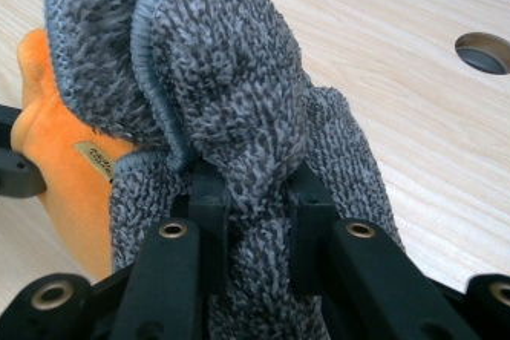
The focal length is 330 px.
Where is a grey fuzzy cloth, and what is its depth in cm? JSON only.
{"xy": [175, 51], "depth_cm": 7.1}
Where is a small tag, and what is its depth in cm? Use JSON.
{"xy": [103, 163], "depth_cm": 12.4}
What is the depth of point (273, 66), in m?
0.076
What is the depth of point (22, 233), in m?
0.206
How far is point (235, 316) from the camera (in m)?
0.080
